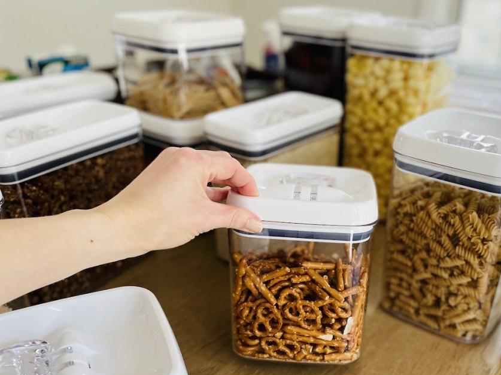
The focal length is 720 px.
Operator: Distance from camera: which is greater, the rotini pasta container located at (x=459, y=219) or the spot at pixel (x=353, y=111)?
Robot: The spot at pixel (x=353, y=111).
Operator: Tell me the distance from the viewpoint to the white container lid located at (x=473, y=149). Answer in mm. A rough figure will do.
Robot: Approx. 618 mm.
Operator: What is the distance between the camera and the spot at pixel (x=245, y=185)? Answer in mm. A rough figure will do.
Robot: Approx. 600 mm.
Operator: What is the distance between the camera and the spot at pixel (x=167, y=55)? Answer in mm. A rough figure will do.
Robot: Approx. 812 mm.
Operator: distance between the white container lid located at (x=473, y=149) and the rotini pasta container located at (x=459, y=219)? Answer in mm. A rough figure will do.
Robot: Approx. 65 mm.
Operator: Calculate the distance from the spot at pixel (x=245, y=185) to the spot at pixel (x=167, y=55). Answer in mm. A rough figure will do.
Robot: Approx. 281 mm.
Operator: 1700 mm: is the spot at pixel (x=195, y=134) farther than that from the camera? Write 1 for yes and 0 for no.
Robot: 0
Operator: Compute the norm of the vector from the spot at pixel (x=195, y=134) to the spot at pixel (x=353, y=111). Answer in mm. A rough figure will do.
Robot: Approx. 191 mm.
